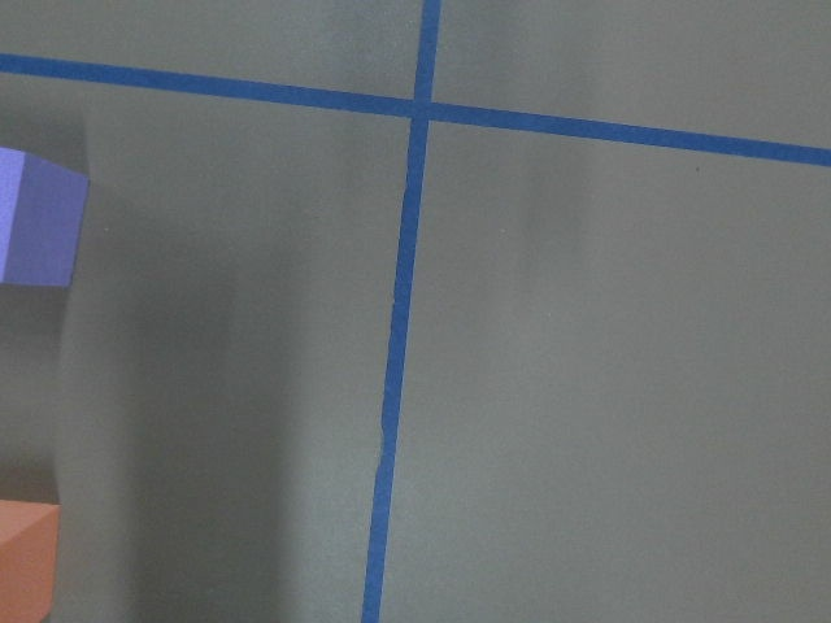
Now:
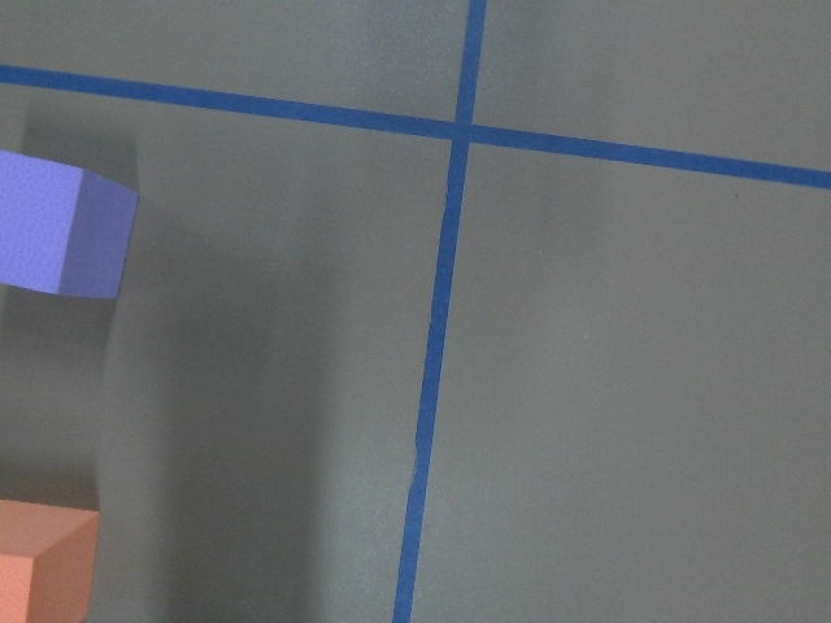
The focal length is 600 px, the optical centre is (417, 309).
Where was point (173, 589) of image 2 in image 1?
[141, 579]
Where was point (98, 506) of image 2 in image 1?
[58, 499]
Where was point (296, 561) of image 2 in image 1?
[267, 543]
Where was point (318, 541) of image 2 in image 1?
[289, 522]
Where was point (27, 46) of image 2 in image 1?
out of view
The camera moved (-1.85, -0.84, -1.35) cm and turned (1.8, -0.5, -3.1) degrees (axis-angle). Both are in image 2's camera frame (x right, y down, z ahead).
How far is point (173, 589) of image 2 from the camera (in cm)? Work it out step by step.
Same point in image 1: (141, 579)
Lens distortion: small
Corrected for the turn = (141, 579) rotated by (-1.8, 0.5, 3.1) degrees = (129, 585)
Shift in x = 129 - 173 = -44 px
Pixels from centre = 129 - 417 = -288 px
Depth = (focal length * move right - pixels from centre * move ahead) / shift = (600 * (-1.85) - (-288) * (-1.35)) / (-44) = (-1110 - 388.8) / (-44) = -1498.8 / (-44) = 34.1 cm
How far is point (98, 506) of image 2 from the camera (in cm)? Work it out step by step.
Same point in image 1: (58, 499)
Lens distortion: small
Corrected for the turn = (58, 499) rotated by (-1.8, 0.5, 3.1) degrees = (51, 499)
Shift in x = 51 - 98 = -47 px
Pixels from centre = 51 - 417 = -366 px
Depth = (focal length * move right - pixels from centre * move ahead) / shift = (600 * (-1.85) - (-366) * (-1.35)) / (-47) = (-1110 - 494.1) / (-47) = -1604.1 / (-47) = 34.1 cm
